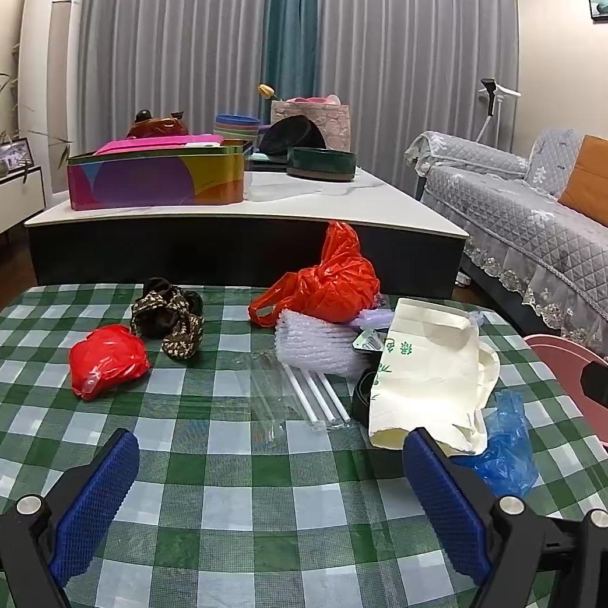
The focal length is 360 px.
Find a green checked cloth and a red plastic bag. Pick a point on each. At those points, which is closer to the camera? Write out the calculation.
Green checked cloth: at (254, 572), depth ≈ 16.9 cm
Red plastic bag: at (331, 291), depth ≈ 32.3 cm
Compare the depths: 16.9 < 32.3
Closer to the camera: green checked cloth
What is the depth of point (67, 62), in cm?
128.4
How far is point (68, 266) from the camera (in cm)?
42.1
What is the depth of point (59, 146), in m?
1.47
